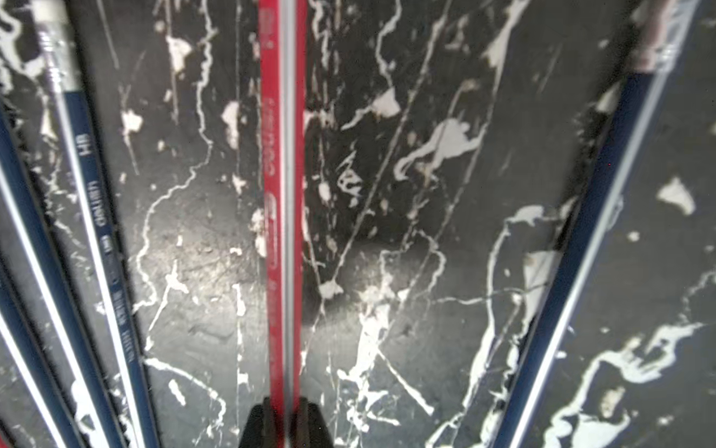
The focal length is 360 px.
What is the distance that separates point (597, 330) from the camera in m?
0.12

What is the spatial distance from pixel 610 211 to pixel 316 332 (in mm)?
83

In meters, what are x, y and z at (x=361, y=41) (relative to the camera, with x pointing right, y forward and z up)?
(0.000, 0.087, 0.040)

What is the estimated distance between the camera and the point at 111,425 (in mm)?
121

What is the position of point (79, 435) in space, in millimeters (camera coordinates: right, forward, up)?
(-109, 125, -77)

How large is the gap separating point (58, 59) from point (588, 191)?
5.28 inches

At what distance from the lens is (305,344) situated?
0.12 meters

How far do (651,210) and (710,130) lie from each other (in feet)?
0.07

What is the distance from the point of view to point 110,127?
87 millimetres

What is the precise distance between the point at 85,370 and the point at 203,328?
1.73 inches

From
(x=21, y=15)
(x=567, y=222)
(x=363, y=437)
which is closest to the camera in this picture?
(x=21, y=15)

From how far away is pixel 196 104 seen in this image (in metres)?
0.09

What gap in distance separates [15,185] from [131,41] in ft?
0.17

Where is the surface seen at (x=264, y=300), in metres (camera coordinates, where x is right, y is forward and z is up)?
(-0.030, 0.111, -0.022)

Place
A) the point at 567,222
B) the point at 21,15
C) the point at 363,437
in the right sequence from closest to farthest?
the point at 21,15, the point at 567,222, the point at 363,437

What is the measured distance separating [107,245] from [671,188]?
15.2cm

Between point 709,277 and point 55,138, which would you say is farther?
point 709,277

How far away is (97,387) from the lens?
0.374ft

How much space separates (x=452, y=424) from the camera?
13.5cm

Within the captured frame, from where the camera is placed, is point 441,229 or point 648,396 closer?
point 441,229

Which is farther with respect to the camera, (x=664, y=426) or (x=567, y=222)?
(x=664, y=426)

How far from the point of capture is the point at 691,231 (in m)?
0.12

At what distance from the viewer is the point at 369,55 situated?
0.09m
